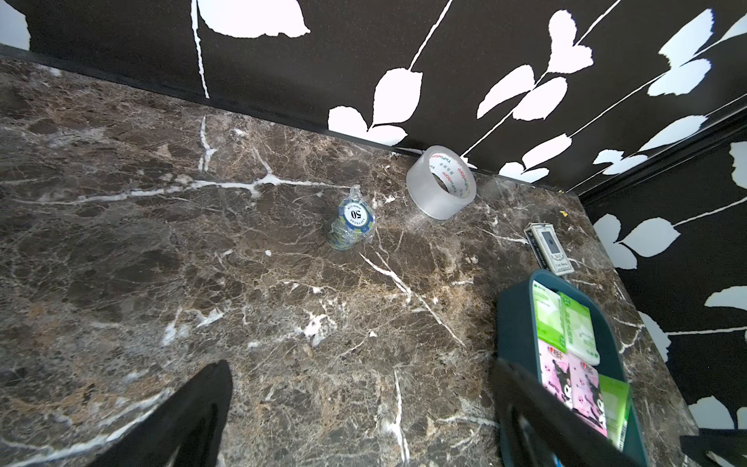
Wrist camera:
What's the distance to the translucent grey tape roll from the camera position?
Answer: 425 mm.
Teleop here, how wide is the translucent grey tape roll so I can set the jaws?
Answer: 91 mm.
